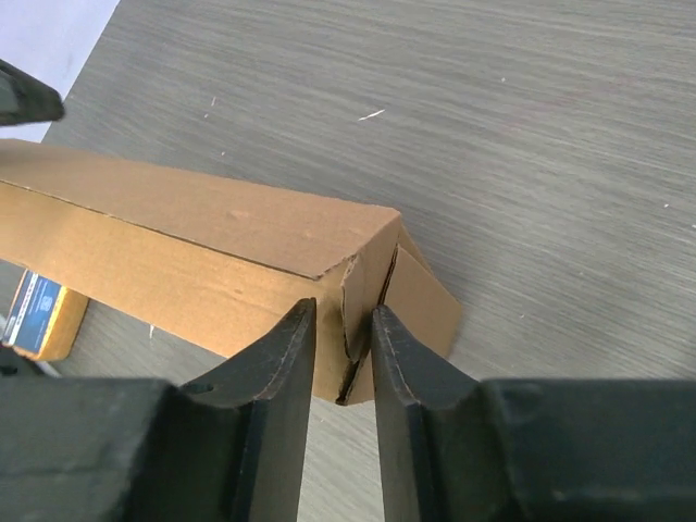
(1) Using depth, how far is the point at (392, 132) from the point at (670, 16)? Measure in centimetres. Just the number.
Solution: 21.7
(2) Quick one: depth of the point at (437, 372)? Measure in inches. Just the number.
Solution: 3.3
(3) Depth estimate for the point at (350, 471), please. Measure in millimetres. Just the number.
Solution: 319
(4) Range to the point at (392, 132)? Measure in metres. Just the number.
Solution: 0.370
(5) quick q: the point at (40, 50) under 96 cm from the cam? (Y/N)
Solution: Y
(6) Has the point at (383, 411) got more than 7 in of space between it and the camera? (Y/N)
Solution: N
